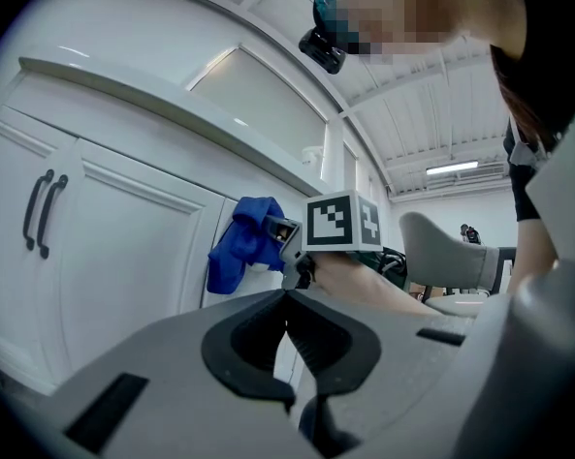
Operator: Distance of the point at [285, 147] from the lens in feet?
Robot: Depth: 4.1 ft.
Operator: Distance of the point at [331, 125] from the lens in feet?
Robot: Depth: 6.1 ft.
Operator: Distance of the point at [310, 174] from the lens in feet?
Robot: Depth: 1.2 ft.
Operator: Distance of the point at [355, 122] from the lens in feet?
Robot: Depth: 6.1 ft.
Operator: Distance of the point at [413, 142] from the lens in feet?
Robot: Depth: 6.6 ft.
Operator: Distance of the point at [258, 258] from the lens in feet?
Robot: Depth: 0.8 ft.
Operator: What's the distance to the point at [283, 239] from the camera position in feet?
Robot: That's 0.7 ft.
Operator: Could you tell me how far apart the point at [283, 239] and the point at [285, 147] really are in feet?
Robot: That's roughly 4.3 ft.
